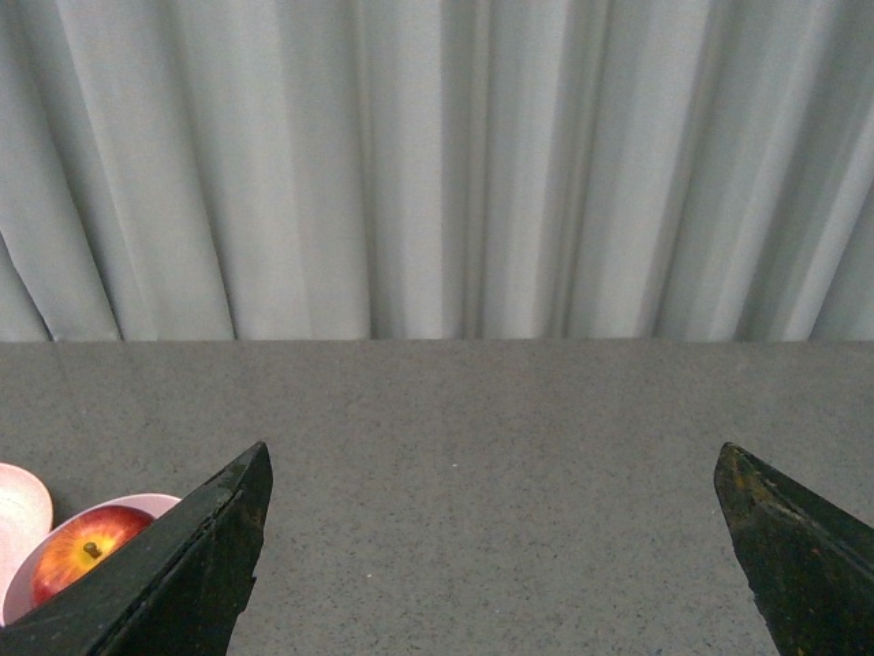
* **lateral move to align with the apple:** Left 9.4 inches
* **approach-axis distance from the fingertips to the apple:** 6.1 inches
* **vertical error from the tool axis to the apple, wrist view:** Down 8.7 inches
